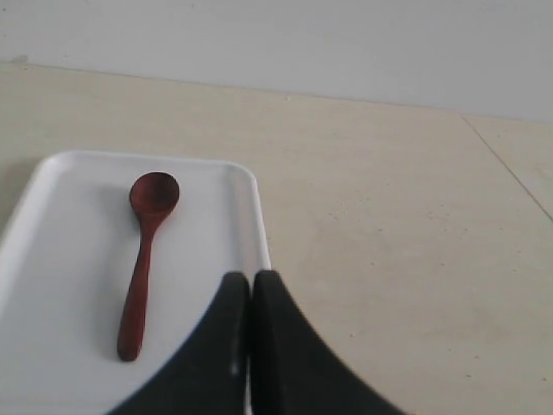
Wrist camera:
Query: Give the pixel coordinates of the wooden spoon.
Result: (142, 266)
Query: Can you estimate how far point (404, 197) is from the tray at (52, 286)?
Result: 33.7 cm
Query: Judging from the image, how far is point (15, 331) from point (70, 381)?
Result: 5.3 cm
